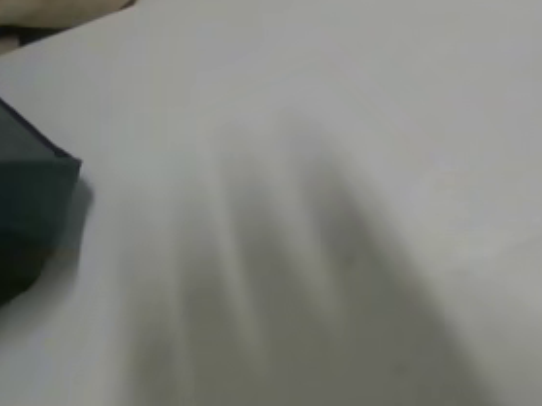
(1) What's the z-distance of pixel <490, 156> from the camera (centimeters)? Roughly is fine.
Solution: 27 centimeters from the camera.
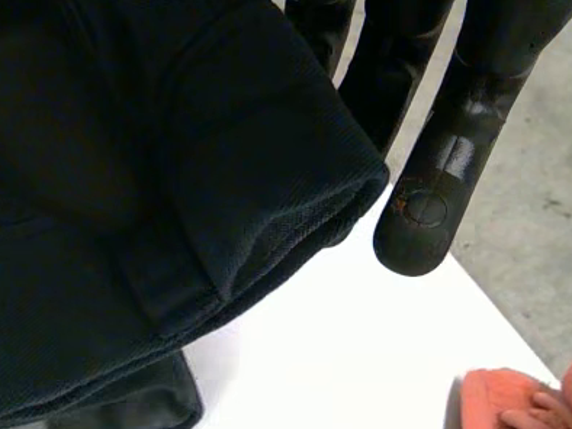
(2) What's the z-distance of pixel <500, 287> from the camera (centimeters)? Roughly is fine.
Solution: 62 centimeters from the camera.
